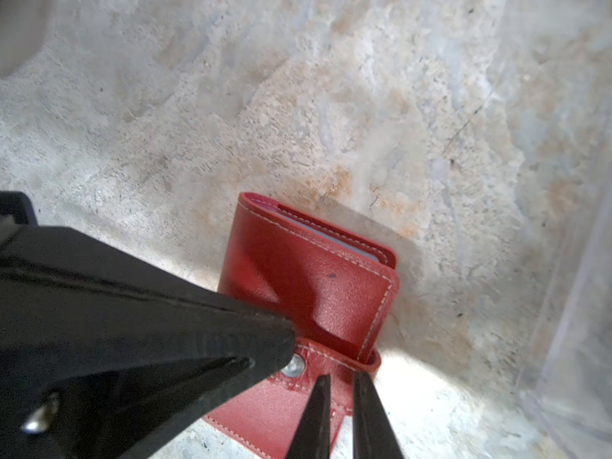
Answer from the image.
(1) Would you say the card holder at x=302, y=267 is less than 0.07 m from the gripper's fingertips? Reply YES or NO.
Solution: YES
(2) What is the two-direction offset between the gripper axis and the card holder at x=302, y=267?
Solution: left 0.014 m and up 0.028 m
